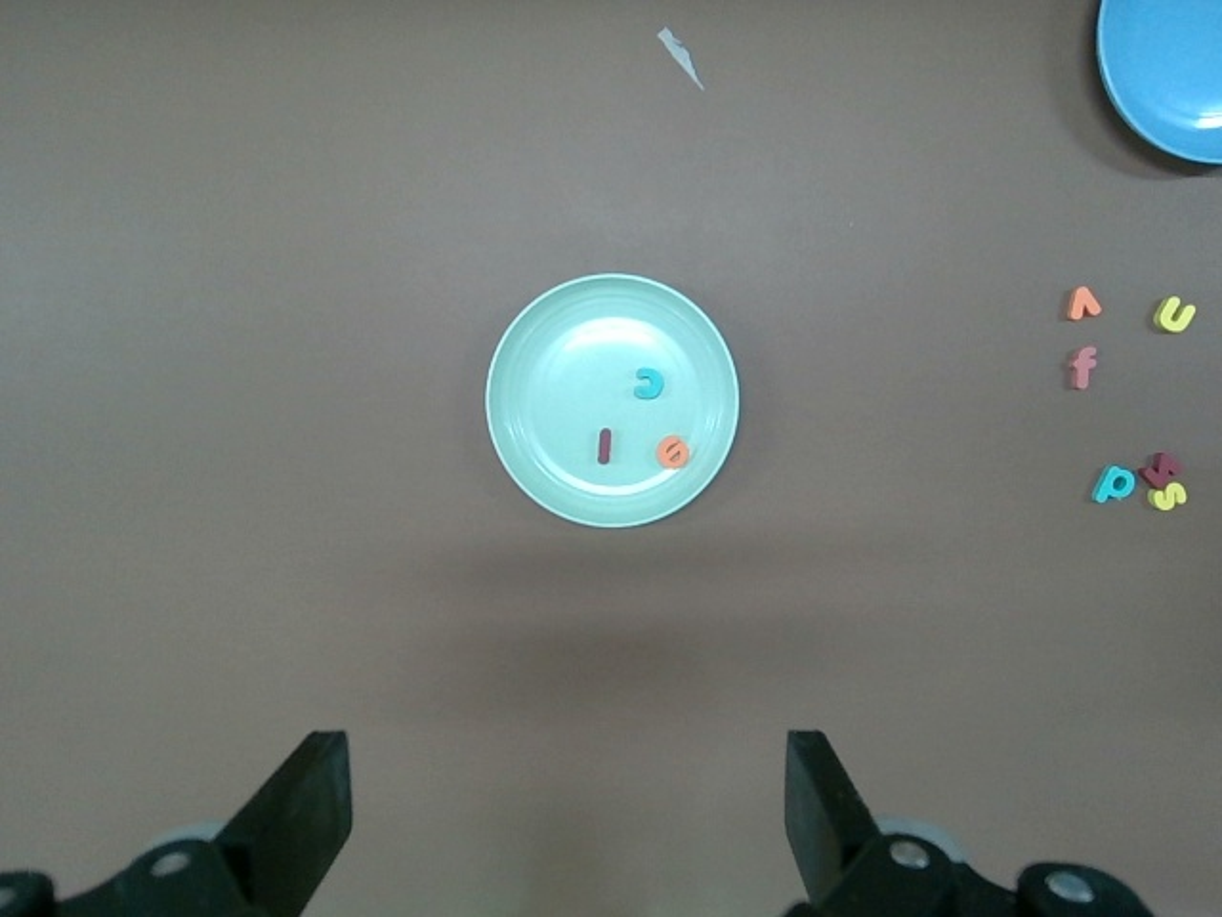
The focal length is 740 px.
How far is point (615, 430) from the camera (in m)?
0.598
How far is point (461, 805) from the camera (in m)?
0.652
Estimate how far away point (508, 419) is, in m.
0.588
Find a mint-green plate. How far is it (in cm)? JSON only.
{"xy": [554, 440], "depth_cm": 59.9}
